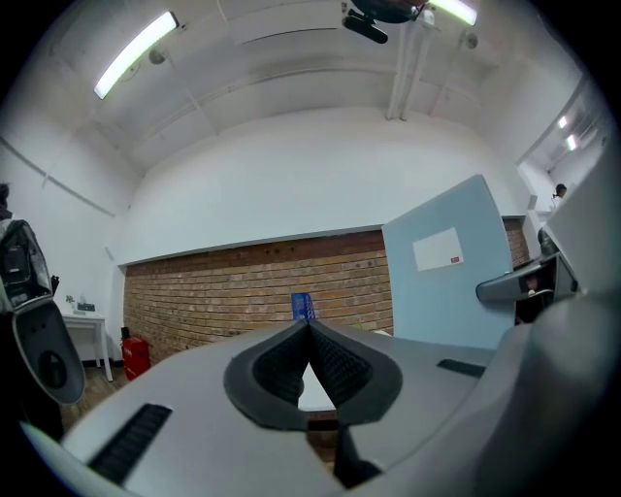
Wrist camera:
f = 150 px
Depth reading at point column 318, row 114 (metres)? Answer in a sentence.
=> The distance from the camera to point column 318, row 114 is 1.336 m.
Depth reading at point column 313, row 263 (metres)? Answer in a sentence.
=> The distance from the camera to point column 313, row 263 is 1.013 m.
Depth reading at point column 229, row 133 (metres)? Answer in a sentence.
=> The distance from the camera to point column 229, row 133 is 1.425 m.
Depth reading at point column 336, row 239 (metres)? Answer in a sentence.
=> The distance from the camera to point column 336, row 239 is 1.045 m.
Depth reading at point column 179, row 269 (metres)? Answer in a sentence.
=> The distance from the camera to point column 179, row 269 is 1.123 m.
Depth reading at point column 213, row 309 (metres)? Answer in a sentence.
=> The distance from the camera to point column 213, row 309 is 0.986 m.
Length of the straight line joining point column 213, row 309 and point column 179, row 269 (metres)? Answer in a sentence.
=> Measured point to point, point column 213, row 309 and point column 179, row 269 are 0.586 m apart.
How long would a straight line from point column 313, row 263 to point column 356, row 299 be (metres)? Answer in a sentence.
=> Going straight from point column 313, row 263 to point column 356, row 299 covers 0.377 m.
